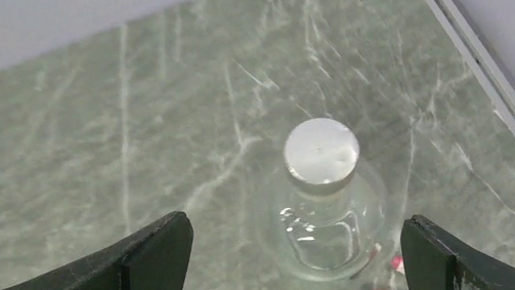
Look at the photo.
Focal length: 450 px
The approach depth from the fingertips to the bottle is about 4.7 cm.
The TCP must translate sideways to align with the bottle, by 1.1 cm to the right.
